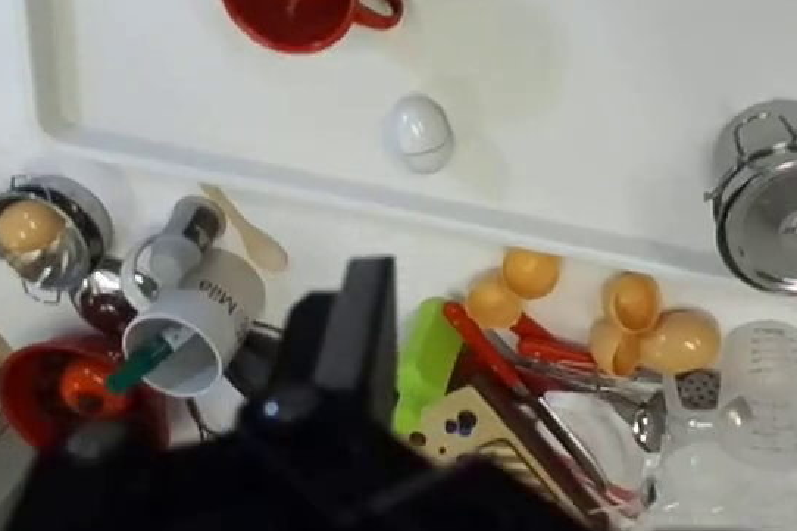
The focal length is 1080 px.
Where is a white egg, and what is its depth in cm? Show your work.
Pixel: (416, 118)
Edge pixels: (401, 98), (436, 170)
Size in pixels = sqrt((436 - 401)**2 + (170 - 98)**2) = 80 px
Actual size ~ 5.6 cm
Distance = focal length * actual size / size in pixels = 1080 * 5.6 / 80 = 75.6 cm
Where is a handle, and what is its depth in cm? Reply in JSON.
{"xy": [371, 18], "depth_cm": 68.7}
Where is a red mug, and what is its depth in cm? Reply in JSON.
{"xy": [293, 11], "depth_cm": 70.6}
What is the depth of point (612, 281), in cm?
81.1
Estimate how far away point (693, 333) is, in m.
0.800
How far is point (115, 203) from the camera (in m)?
0.892
